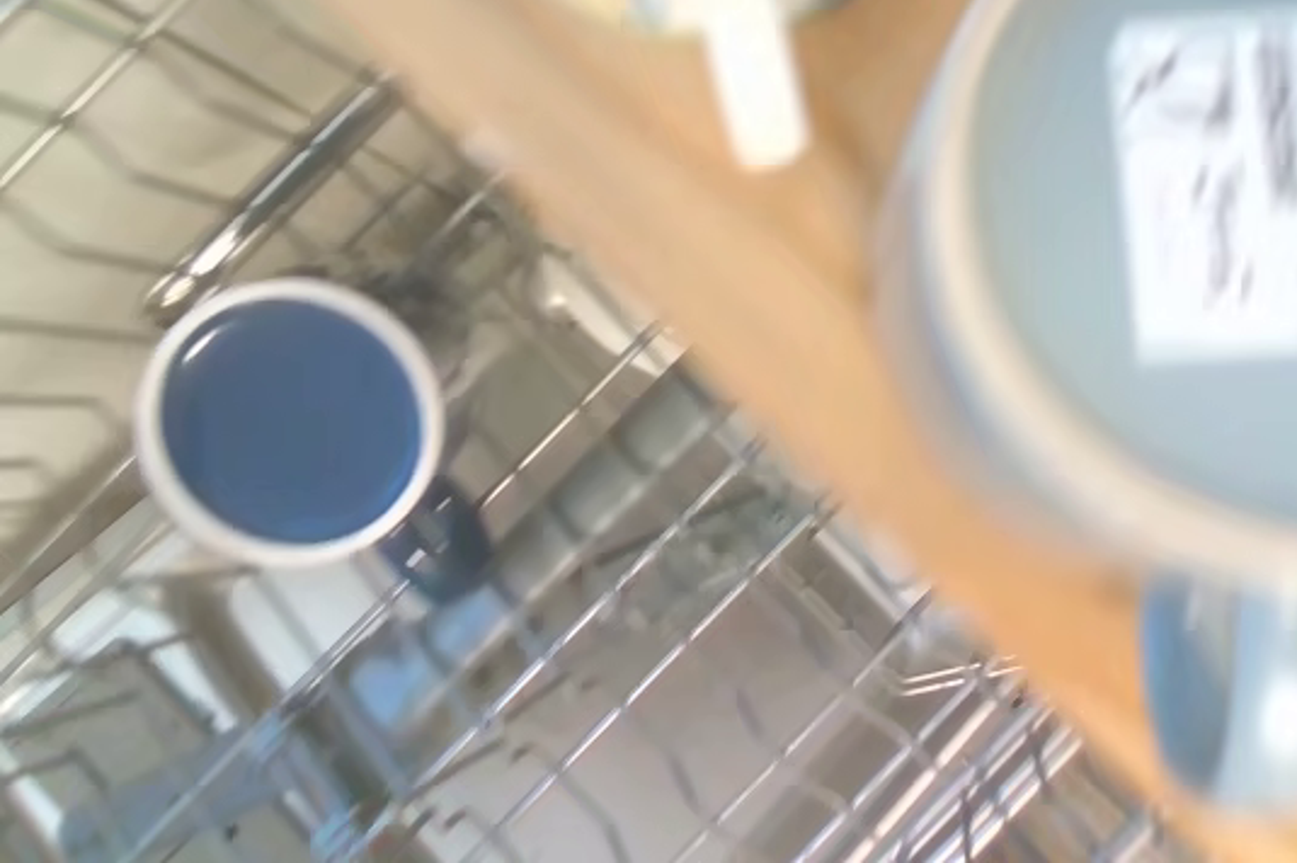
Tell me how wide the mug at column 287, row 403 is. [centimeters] That'd be about 8.7 cm.
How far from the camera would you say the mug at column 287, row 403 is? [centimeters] Around 42.5 cm.
